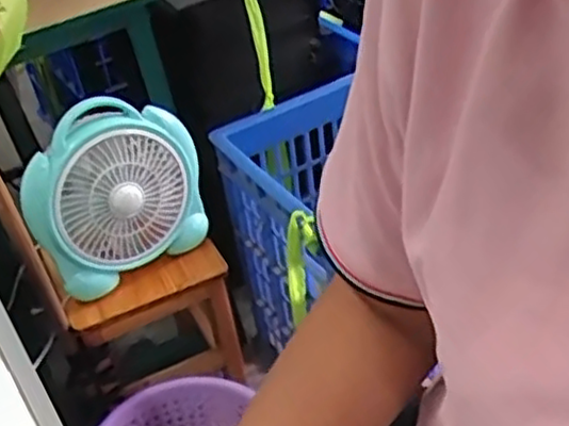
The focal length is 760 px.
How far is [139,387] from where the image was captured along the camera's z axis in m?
1.069

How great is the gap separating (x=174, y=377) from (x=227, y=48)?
541 millimetres

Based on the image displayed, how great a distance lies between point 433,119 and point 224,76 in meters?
1.013

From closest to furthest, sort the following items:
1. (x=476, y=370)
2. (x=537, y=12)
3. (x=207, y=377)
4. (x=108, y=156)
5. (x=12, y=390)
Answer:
(x=537, y=12)
(x=476, y=370)
(x=12, y=390)
(x=108, y=156)
(x=207, y=377)

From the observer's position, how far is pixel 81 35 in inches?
40.67

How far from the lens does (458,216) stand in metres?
0.276

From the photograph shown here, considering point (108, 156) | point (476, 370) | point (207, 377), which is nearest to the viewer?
point (476, 370)

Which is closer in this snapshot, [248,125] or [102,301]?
[102,301]

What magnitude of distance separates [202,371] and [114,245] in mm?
260

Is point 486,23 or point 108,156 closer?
point 486,23

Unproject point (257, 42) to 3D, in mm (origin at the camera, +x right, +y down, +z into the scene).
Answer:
(-47, -296, 1306)

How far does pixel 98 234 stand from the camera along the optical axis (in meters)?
0.973

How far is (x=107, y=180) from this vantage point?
37.45 inches

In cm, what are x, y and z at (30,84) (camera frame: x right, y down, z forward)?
(-71.1, -35.9, 208.3)

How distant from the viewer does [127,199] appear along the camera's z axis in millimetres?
978

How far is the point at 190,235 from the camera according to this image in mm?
1059

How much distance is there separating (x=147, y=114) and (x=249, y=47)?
37.6cm

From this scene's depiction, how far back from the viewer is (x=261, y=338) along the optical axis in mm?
1446

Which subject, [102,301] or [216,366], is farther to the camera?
[216,366]

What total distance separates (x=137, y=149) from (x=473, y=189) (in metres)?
0.752

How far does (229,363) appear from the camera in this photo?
3.807 feet

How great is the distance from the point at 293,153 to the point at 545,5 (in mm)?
1048

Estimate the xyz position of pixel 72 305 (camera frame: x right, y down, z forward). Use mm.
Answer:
(-278, 121, 991)
